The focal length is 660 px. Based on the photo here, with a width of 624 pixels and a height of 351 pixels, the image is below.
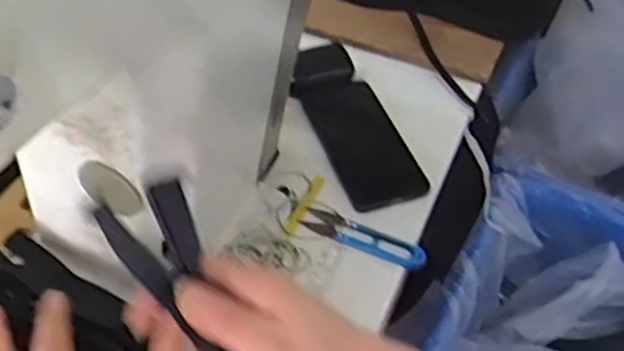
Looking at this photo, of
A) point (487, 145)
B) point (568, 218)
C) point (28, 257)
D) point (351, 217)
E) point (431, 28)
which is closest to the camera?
point (28, 257)

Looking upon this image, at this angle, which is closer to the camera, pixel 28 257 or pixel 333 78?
pixel 28 257

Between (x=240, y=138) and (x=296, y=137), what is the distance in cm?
11.4

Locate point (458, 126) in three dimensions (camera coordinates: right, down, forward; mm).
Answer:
(152, -51, 693)

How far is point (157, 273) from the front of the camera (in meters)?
0.33

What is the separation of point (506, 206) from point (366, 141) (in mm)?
311

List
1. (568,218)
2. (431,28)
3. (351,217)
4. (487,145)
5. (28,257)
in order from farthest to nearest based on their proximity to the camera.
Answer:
(568,218), (431,28), (487,145), (351,217), (28,257)

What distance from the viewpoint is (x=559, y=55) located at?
992 mm

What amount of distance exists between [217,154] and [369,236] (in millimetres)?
151

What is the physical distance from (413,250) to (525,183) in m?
0.36

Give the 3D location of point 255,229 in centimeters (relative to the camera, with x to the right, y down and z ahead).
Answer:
(-5.0, 4.7, 58.2)

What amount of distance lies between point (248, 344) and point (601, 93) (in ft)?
2.63

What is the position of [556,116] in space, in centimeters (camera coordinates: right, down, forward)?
(36.8, -9.0, 101.0)

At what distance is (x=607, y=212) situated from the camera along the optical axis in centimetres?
84.9

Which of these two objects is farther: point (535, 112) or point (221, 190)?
point (535, 112)

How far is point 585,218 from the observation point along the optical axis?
2.808 ft

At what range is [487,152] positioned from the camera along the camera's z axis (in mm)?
691

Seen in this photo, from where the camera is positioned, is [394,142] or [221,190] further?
[394,142]

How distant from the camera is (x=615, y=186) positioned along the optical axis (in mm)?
999

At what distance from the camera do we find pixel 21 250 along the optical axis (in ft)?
1.73

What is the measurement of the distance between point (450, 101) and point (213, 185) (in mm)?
282

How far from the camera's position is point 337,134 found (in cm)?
66.8

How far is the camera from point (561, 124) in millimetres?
1009
